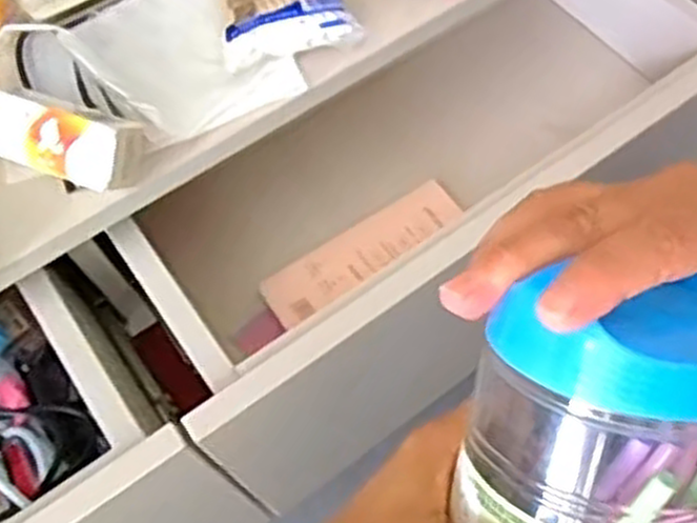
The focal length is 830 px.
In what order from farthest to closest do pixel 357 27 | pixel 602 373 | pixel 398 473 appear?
pixel 357 27, pixel 398 473, pixel 602 373

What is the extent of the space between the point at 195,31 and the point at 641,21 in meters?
0.361

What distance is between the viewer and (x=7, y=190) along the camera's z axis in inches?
23.40

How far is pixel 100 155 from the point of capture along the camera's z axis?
53.4 cm

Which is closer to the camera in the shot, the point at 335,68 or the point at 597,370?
the point at 597,370

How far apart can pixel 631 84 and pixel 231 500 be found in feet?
1.573

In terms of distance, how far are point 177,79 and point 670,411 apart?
0.467m

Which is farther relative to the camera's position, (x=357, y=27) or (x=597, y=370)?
(x=357, y=27)

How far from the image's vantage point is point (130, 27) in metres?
0.644

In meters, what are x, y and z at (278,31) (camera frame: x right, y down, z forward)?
(-0.045, -0.157, 0.585)

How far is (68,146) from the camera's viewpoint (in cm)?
54.3

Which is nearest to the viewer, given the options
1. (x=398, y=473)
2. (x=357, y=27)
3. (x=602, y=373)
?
(x=602, y=373)

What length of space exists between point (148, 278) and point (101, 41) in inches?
7.21

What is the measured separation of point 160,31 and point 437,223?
0.809ft

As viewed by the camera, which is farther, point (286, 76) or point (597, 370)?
point (286, 76)

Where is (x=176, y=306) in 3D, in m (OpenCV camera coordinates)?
(-0.108, 0.029, 0.574)

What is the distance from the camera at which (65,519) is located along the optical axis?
0.511 metres

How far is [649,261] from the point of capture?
22.4 cm

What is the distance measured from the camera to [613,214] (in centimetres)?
25.4

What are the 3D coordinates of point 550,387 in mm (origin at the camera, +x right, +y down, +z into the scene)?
(59, 37, 239)

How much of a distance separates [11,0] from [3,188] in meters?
0.150

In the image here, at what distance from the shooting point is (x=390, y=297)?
53.7 cm

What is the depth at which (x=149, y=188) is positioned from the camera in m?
0.594
